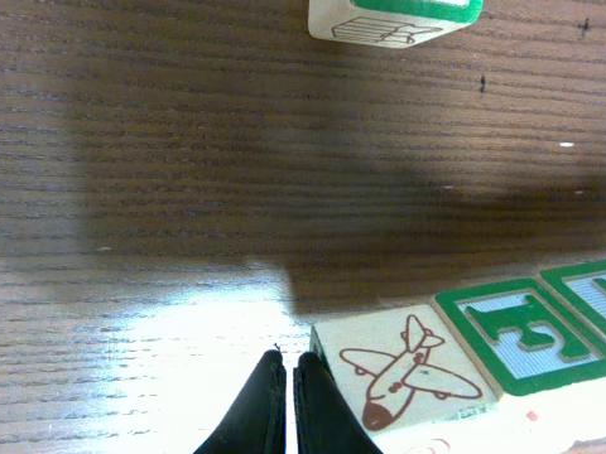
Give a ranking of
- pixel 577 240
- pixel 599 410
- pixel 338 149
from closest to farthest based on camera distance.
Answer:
pixel 599 410 < pixel 338 149 < pixel 577 240

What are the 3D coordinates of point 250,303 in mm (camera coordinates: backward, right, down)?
(-120, -16, 22)

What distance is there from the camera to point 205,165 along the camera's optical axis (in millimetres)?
108

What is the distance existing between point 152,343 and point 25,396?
37 millimetres

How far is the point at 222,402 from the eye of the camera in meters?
0.126

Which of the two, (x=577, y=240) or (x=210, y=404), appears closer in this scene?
(x=210, y=404)

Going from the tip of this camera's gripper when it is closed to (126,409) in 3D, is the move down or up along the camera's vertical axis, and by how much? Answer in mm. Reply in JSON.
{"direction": "down", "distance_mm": 20}

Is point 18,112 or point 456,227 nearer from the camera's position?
point 18,112

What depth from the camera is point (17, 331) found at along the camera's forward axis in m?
0.106

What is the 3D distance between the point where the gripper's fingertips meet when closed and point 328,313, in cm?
3.5

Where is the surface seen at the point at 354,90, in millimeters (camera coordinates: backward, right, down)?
(-113, 14, -38)

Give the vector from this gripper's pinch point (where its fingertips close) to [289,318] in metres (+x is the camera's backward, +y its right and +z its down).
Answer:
(-0.030, 0.000, -0.006)

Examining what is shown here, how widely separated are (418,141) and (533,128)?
0.040 metres

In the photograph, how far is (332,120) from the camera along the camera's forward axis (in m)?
0.114

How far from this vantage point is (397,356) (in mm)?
89

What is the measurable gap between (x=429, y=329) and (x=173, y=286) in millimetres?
68

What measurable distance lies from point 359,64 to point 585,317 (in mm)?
83

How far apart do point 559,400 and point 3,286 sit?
0.131 meters

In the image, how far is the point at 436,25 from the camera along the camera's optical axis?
0.088m

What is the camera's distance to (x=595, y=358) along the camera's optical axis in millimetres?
87

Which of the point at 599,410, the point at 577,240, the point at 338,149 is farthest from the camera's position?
the point at 577,240

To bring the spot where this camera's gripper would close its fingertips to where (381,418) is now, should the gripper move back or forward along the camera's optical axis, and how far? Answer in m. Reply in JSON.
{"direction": "back", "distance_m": 0.017}

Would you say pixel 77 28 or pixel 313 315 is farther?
pixel 313 315

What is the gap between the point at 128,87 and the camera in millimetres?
99

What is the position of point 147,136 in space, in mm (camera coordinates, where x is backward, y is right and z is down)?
(-103, -40, -23)

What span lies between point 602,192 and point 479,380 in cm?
10.1

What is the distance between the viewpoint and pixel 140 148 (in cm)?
10.3
